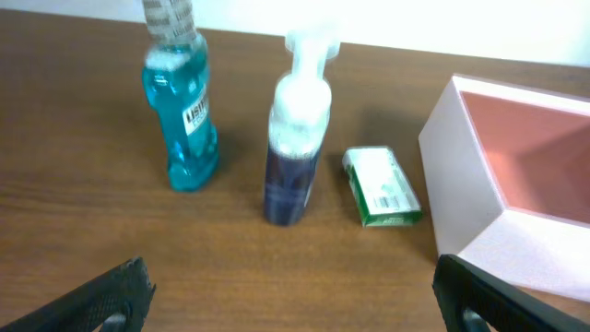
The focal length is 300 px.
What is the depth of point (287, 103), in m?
0.200
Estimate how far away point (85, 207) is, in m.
0.270
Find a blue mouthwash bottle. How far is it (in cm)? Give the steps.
Position in the image: (175, 77)
Endpoints: (148, 97), (206, 91)
Size in pixels = √((206 - 148)² + (97 - 91)²) = 58 px
Real size ≈ 4.5 cm
Distance = focal length · real size / size in pixels = 300 · 4.5 / 58 = 23.3 cm
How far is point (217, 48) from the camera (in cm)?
51.2
